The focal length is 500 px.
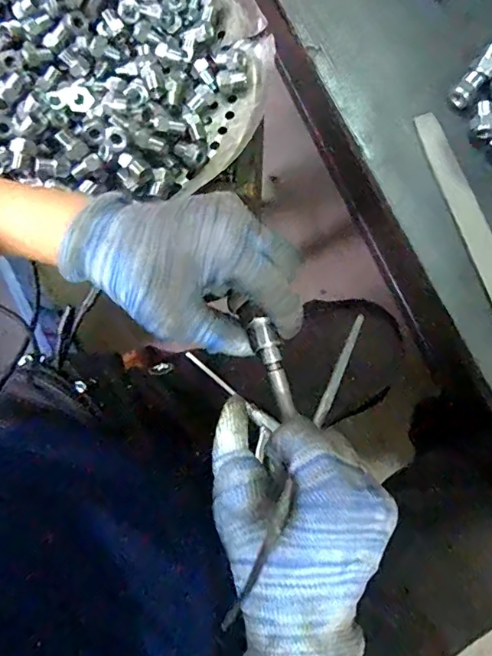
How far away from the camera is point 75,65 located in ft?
1.63

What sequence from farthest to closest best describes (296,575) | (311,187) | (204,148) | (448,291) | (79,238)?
(311,187) > (204,148) > (448,291) > (79,238) > (296,575)

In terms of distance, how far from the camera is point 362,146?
0.43 m

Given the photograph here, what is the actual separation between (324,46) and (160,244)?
0.33 metres

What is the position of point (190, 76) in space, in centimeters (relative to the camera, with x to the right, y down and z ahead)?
(-5.9, -26.7, 50.1)

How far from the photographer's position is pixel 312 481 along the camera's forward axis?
238mm

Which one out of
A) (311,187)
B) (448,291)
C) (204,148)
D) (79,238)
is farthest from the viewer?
(311,187)

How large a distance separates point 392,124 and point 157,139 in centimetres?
22.1

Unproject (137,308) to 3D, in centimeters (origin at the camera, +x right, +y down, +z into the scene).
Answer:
(-5.5, -1.2, 25.8)

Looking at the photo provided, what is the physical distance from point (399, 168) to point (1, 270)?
0.40 m

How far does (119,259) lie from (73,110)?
11.92 inches

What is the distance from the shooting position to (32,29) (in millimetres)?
500

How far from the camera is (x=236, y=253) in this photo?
24.3cm

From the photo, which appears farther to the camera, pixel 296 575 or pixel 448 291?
pixel 448 291

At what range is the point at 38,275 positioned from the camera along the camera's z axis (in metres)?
0.52

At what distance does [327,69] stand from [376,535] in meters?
0.40

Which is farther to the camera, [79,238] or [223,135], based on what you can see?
[223,135]

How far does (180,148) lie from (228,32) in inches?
5.98

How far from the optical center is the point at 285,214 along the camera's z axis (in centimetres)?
106.6

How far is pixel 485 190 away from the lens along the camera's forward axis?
404 mm

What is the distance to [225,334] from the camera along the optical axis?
278mm

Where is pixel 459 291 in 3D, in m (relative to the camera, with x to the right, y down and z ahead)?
(0.179, -0.032, 0.401)

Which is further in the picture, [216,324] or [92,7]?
[92,7]
